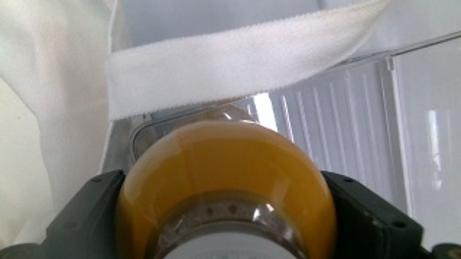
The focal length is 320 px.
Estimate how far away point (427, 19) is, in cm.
18.9
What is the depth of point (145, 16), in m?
0.193
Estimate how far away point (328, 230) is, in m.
0.079
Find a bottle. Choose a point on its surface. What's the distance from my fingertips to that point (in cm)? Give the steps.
Where the fingertips would meet: at (216, 191), depth ≈ 11.2 cm
Bottle: at (224, 213), depth ≈ 6.9 cm
Ahead = object depth − fingertip depth = 6.9 − 11.2 = -4.3 cm
Right of the fingertips ≈ -0.2 cm
Down from the fingertips ≈ 0.2 cm
Straight-line distance = √(ahead² + right² + down²) = √((-4.3)² + (-0.2)² + 0.2²) = 4.3 cm
